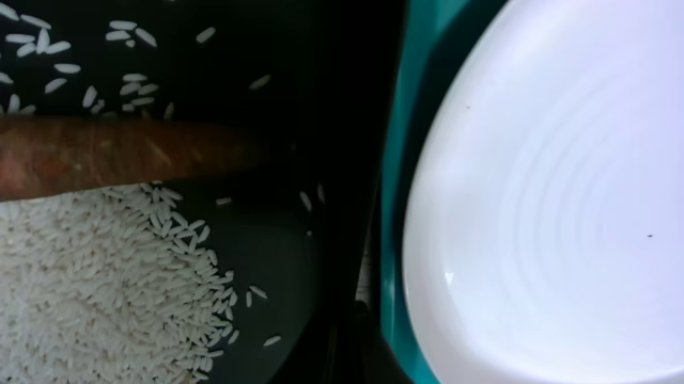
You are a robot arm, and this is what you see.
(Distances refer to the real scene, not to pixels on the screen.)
The spot at pixel (x=175, y=37) and the spot at pixel (x=283, y=16) sit about 0.033m from each other.
Going straight from the spot at pixel (x=67, y=352) to the spot at pixel (x=564, y=322) covers 0.186m.
The spot at pixel (x=281, y=229) is at a depth of 0.119m.
Along the camera's viewing axis, the spot at pixel (x=283, y=16) is 0.099m out.
